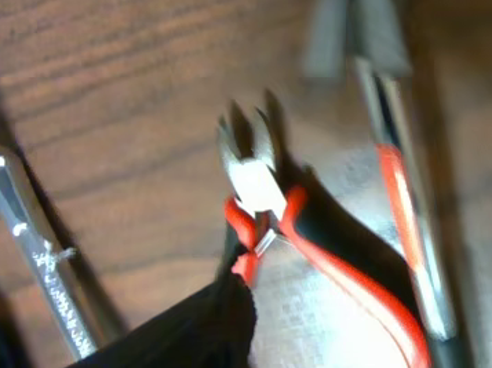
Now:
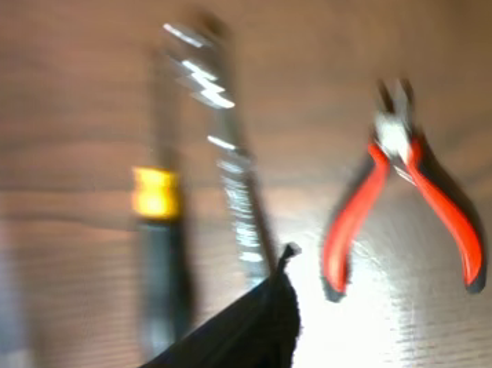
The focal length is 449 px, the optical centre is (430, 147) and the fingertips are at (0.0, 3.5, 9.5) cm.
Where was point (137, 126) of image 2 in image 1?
out of view
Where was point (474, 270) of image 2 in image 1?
out of view
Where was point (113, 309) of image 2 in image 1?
out of view
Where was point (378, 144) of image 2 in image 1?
[237, 202]
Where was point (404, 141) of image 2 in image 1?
[277, 192]
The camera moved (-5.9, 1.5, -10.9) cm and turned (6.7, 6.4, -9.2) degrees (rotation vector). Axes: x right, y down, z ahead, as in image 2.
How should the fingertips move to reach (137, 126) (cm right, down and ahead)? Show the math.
In image 1: out of view, so can't triangulate
Depth by eye ~ 22.8 cm
Right of the camera ~ -15.1 cm
Down from the camera ~ -1.1 cm
From the fingertips = (right, down, depth) - fingertips = (-15.1, -1.1, 22.8) - (0.0, 3.5, 9.5) = (-15.1, -4.6, 13.3) cm
Between the fingers? no
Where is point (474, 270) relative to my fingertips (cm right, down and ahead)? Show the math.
In image 1: out of view, so can't triangulate
Depth by eye ~ 24.3 cm
Right of the camera = (x - centre x) * depth / focal length = (474 - 430) * 24.3 / 449 = 2.4 cm
Down from the camera = (y - centre y) * depth / focal length = (270 - 147) * 24.3 / 449 = 6.7 cm
From the fingertips = (right, down, depth) - fingertips = (2.4, 6.7, 24.3) - (0.0, 3.5, 9.5) = (2.4, 3.2, 14.8) cm
Between the fingers? no
